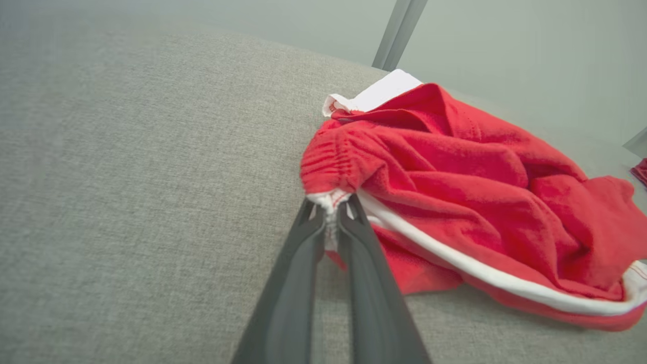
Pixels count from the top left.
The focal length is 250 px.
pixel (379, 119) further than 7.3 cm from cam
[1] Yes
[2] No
1
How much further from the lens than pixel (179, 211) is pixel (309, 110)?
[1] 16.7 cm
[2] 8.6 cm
2
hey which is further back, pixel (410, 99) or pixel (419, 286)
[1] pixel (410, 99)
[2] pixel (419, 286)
1
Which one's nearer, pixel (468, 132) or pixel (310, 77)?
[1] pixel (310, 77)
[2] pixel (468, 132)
2
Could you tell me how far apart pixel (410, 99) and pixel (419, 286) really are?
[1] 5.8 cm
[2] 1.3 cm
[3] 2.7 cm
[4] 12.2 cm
4
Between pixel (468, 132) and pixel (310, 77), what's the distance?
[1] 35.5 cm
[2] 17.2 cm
2
